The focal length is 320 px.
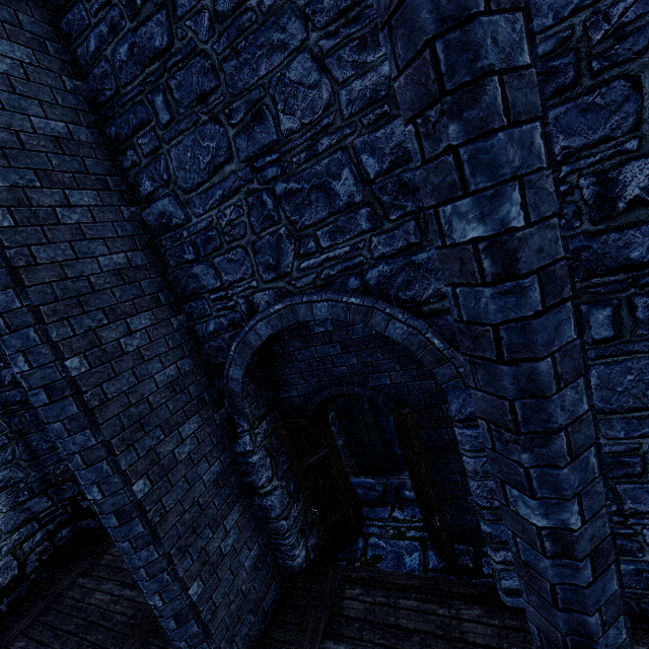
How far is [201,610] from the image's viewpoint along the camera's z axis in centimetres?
391

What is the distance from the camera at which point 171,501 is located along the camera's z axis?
3.86 meters

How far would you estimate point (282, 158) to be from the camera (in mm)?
3359

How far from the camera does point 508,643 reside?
370cm

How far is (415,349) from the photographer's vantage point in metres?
3.42

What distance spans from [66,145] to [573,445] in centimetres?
522

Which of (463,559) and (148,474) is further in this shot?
(463,559)

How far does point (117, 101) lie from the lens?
3.87 meters

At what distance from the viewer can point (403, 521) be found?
5.68m

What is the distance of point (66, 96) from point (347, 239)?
3647 mm

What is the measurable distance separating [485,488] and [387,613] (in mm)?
2493

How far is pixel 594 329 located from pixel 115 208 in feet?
17.3

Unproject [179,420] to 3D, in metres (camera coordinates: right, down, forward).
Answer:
(-1.86, 1.23, 4.17)

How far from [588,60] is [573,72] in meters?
0.10

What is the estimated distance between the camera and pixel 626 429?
301 centimetres

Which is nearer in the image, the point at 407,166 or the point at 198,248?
the point at 407,166

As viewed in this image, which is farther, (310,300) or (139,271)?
(139,271)

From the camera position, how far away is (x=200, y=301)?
440cm

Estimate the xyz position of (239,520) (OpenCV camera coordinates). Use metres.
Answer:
(-1.23, 2.84, 4.70)

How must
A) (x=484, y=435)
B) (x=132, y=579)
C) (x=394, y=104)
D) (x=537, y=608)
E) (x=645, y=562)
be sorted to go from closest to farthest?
(x=484, y=435) → (x=537, y=608) → (x=394, y=104) → (x=645, y=562) → (x=132, y=579)

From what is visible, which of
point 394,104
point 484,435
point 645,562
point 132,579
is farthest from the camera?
point 132,579

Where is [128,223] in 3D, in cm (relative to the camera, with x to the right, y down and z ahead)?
(-247, -127, 409)

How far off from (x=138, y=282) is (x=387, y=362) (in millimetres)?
3369
